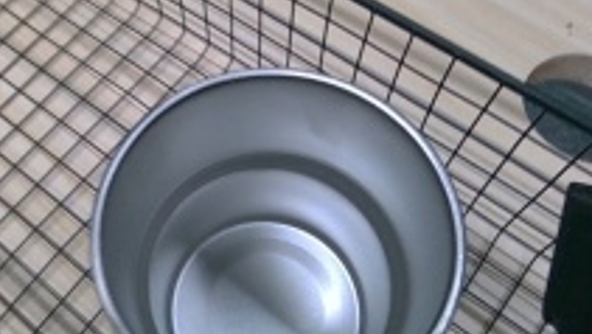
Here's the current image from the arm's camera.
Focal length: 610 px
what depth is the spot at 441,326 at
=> 12.2 cm
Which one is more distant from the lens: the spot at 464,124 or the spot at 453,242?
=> the spot at 464,124
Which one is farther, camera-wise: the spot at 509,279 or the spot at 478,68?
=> the spot at 509,279
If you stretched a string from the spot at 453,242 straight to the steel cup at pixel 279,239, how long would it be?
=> 9.0 cm
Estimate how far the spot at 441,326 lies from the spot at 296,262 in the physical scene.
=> 9.4 cm
